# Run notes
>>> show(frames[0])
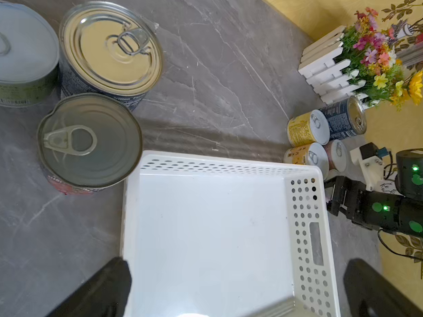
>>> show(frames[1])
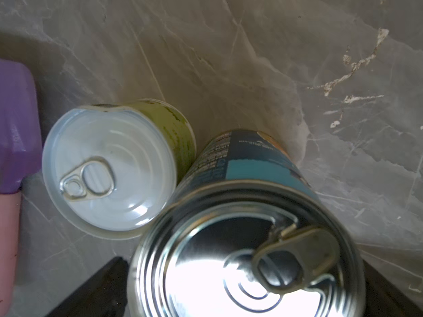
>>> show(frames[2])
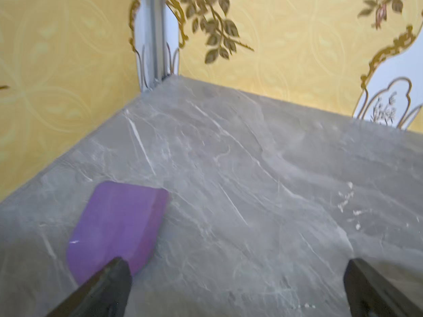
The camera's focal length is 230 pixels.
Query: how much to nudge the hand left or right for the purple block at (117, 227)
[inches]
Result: 4 inches to the left
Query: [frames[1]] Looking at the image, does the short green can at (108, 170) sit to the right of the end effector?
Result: no
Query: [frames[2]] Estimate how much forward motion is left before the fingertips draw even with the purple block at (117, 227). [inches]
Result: approx. 4 inches
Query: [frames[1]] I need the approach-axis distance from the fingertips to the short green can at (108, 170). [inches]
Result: approx. 2 inches
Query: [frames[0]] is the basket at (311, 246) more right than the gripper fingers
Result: yes
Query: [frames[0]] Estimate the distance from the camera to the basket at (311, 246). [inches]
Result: approx. 17 inches
